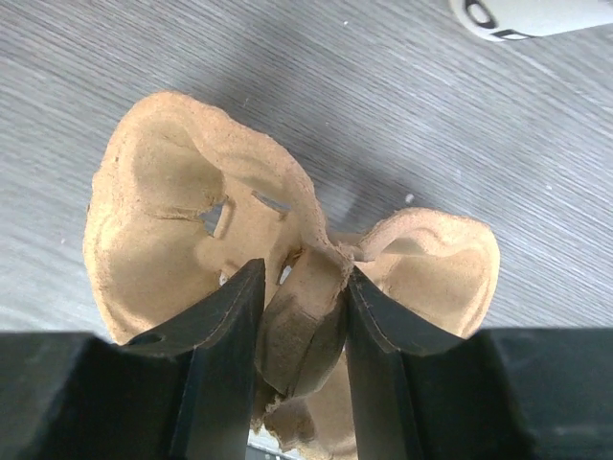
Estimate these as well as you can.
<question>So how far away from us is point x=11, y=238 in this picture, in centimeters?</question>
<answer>20.1 cm</answer>
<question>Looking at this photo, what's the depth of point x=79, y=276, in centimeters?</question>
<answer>20.9 cm</answer>
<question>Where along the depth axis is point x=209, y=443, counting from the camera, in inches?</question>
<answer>2.9 in</answer>
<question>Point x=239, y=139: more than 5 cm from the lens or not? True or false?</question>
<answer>true</answer>
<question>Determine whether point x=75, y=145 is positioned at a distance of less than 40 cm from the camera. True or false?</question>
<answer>true</answer>
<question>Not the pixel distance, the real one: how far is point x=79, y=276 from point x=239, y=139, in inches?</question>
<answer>5.9 in</answer>
